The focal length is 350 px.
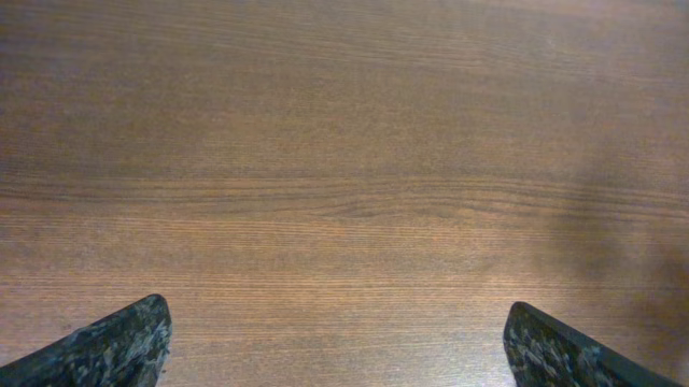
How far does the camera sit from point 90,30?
13.16 inches

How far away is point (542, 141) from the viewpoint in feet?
1.232

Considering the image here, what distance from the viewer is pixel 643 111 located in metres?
0.415

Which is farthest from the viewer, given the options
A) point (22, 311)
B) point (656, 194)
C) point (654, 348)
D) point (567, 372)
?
point (656, 194)

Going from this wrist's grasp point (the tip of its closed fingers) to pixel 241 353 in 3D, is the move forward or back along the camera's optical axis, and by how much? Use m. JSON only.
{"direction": "forward", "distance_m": 0.170}

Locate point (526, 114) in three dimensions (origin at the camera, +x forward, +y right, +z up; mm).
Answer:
(385, 201, 88)

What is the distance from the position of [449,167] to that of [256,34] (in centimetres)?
24.0

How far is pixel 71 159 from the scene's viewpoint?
292mm

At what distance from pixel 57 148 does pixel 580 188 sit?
0.497m

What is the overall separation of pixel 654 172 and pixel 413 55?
299 mm

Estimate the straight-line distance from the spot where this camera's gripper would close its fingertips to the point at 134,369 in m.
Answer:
0.051

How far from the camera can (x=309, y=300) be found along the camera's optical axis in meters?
0.286

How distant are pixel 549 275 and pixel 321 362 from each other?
22.5 cm

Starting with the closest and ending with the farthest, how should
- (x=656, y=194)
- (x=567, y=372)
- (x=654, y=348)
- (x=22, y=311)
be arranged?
(x=567, y=372)
(x=22, y=311)
(x=654, y=348)
(x=656, y=194)

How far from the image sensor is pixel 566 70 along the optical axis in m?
0.417

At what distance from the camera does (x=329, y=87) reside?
0.355m

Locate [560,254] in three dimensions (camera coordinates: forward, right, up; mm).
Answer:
(335, 208, -58)

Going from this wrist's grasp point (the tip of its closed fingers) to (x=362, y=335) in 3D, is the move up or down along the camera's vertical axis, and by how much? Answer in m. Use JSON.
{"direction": "down", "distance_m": 0.081}

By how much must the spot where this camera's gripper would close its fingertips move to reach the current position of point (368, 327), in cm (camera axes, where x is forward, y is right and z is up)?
(19.1, 2.0, -7.6)

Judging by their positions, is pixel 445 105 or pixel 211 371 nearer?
pixel 211 371

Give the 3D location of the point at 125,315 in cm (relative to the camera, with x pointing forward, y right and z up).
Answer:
(7.6, -4.8, -2.7)

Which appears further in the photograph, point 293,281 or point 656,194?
point 656,194

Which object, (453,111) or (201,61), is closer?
(201,61)

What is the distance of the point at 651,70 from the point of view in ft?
1.446

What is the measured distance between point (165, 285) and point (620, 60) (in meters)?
0.570

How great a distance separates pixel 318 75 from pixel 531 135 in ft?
0.778

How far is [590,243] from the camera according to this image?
34.5cm
